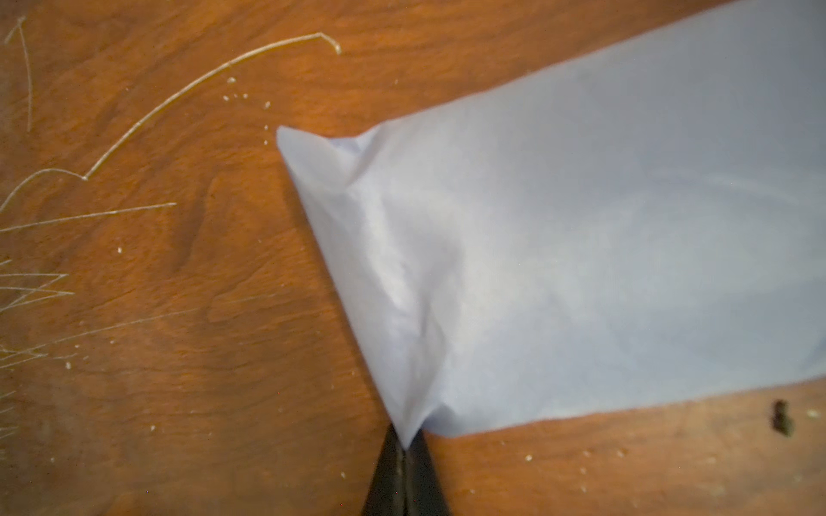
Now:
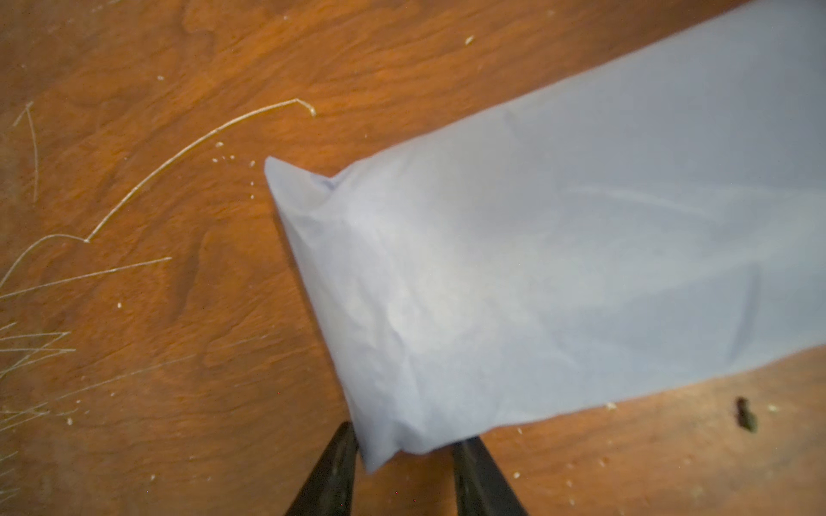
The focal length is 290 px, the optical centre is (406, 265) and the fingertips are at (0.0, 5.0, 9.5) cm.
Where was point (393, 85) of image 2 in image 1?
[432, 24]
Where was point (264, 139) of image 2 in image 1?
[282, 77]
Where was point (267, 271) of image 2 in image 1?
[279, 226]
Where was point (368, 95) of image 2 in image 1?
[402, 34]
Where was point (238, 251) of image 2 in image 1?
[248, 202]
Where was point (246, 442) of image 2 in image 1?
[250, 401]
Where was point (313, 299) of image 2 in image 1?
[331, 264]
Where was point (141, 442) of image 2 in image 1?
[141, 392]
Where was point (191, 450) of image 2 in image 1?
[192, 404]
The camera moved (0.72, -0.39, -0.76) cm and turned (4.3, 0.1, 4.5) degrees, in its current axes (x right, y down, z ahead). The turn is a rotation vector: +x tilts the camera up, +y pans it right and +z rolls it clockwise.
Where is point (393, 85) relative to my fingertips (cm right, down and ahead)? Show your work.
Match in image 1: (432, 24)
Lens distortion: small
Without the rotation = (432, 24) rotated by (-4.3, -0.1, -4.5) degrees = (413, 58)
Disparity in y = 58 − 85 = -27 px
Pixels from centre = 58 − 265 = -207 px
Depth = (focal length × move down − pixels from centre × move ahead) / disparity = (290 × (-0.39) − (-207) × (-0.76)) / (-27) = (-113.1 − 157.32) / (-27) = -270.42 / (-27) = 10.0 cm
Right of the camera ≈ -0.5 cm
Down from the camera ≈ -5.8 cm
From the fingertips = (right, down, depth) − fingertips = (-0.5, -5.8, 10.0) − (0.0, 5.0, 9.5) = (-0.5, -10.8, 0.5) cm
Would the fingertips close on that exact spot? no
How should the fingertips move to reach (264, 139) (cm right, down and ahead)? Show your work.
Match in image 1: (282, 77)
Lens distortion: small, but non-square pixels can throw off triangulation
Estimated depth ≈ 11.3 cm
Right of the camera ≈ -5.5 cm
Down from the camera ≈ -4.6 cm
From the fingertips = (right, down, depth) − fingertips = (-5.5, -4.6, 11.3) − (0.0, 5.0, 9.5) = (-5.5, -9.6, 1.8) cm
Would the fingertips close on that exact spot? no
